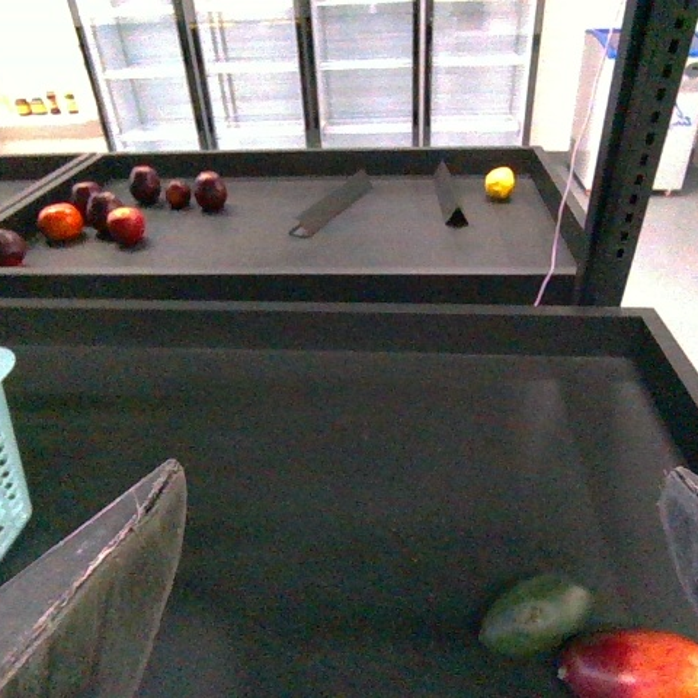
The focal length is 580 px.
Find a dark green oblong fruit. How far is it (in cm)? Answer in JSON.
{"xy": [535, 614], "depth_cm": 45.9}
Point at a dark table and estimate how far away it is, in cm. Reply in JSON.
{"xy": [390, 451], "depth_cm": 68.2}
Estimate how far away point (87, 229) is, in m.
1.283
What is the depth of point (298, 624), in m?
0.501
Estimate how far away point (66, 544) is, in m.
0.076
